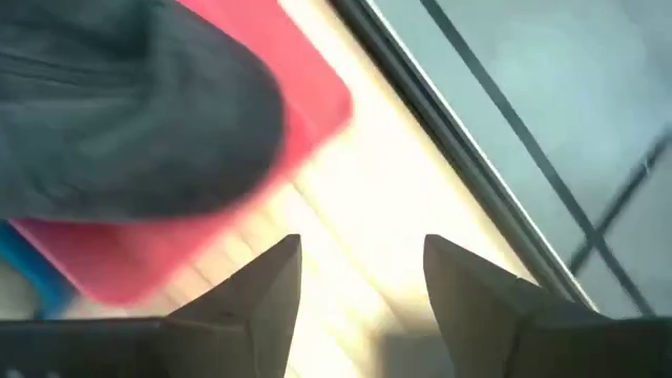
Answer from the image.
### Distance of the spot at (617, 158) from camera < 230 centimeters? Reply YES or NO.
YES

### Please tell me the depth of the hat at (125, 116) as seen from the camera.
I'd say 17 centimeters.

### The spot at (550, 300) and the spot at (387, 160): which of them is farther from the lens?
The more distant is the spot at (387, 160).

